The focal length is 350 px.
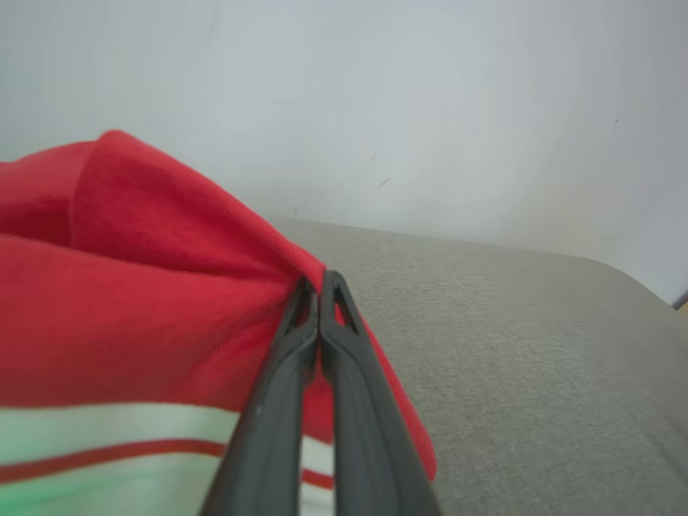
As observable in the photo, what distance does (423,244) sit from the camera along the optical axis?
38.6 cm

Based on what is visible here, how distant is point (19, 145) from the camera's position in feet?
1.089

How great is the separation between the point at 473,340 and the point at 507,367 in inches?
1.07

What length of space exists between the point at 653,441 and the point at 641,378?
0.282ft

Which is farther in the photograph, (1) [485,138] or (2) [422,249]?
(1) [485,138]

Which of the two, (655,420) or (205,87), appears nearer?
(655,420)

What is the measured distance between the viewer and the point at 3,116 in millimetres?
312

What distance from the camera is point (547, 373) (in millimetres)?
266

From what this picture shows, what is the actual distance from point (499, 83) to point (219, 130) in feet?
1.255

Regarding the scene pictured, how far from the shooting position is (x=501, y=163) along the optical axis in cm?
56.5

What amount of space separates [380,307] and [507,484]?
0.120 meters

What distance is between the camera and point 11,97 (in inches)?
12.04

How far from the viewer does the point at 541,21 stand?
0.446 meters

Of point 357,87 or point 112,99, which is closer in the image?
point 112,99

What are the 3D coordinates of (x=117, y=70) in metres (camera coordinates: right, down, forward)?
(-0.236, -0.196, 0.332)

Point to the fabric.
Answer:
(70, 302)

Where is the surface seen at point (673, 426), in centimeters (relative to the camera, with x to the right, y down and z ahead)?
(25.6, 13.1, 28.1)

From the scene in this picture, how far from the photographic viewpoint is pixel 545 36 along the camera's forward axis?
0.459 metres
